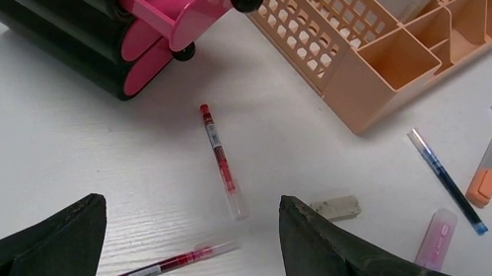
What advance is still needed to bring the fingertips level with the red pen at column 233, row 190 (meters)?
0.157
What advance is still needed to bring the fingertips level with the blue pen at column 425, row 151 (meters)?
0.228
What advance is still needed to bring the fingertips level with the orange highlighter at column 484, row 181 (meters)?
0.185
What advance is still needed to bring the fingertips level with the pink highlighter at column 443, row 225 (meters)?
0.130
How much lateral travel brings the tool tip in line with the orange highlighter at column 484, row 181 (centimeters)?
33.1 right
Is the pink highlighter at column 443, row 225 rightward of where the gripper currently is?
Yes.
